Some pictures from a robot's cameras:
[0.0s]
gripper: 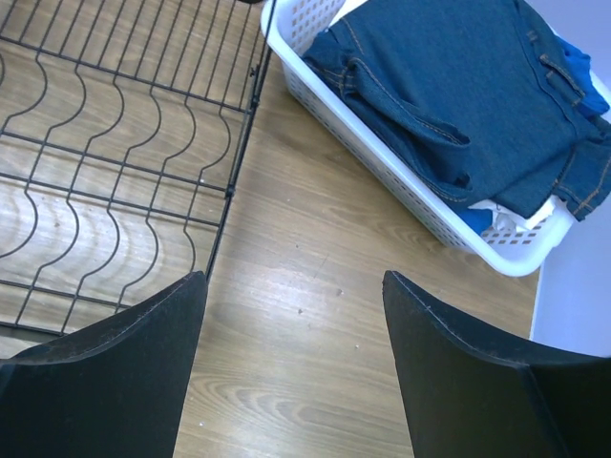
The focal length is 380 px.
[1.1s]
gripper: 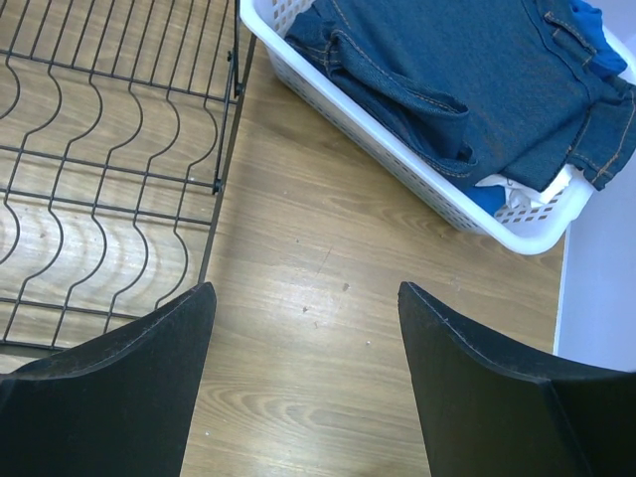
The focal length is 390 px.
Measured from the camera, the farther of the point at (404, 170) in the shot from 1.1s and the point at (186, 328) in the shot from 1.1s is the point at (404, 170) in the shot from 1.1s.
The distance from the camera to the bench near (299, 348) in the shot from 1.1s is 37.3 centimeters.
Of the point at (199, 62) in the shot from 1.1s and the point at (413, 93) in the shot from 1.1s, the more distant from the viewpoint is the point at (199, 62) in the shot from 1.1s.
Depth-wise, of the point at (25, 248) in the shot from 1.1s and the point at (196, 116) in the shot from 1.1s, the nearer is the point at (25, 248) in the shot from 1.1s.
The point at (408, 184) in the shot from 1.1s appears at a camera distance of 40.4 centimeters.
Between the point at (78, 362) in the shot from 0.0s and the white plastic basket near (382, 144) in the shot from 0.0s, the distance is 30.0 centimeters.
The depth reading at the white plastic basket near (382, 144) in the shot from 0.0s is 32.9 centimeters.
